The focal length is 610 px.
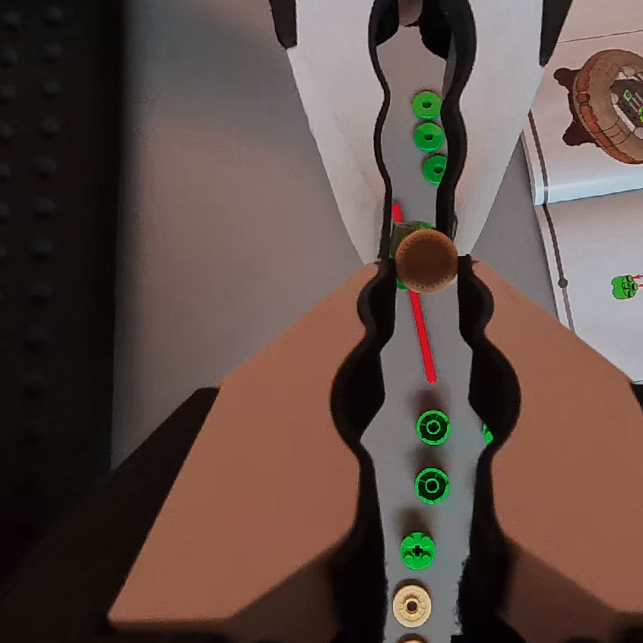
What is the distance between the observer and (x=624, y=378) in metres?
0.09

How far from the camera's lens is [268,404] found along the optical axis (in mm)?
96

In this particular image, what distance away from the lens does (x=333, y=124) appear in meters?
0.16

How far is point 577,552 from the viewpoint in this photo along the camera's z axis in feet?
0.22

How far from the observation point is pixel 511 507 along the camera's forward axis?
72 mm

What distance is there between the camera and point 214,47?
361mm

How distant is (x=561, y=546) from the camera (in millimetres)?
67
